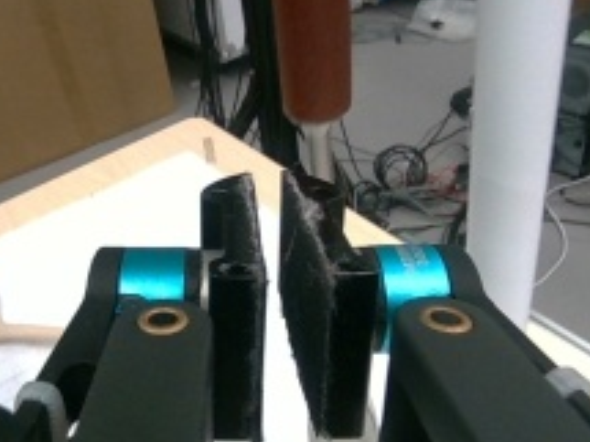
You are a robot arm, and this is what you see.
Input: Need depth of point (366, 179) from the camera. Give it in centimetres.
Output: approx. 179.1 cm
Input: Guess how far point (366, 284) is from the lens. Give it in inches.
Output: approx. 3.3 in
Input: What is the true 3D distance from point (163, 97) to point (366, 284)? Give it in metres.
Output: approx. 2.175 m
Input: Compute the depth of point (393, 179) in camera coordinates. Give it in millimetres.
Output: approx. 1707 mm
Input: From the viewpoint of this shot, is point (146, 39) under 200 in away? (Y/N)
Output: Y
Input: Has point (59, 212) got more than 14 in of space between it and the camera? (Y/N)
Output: Y
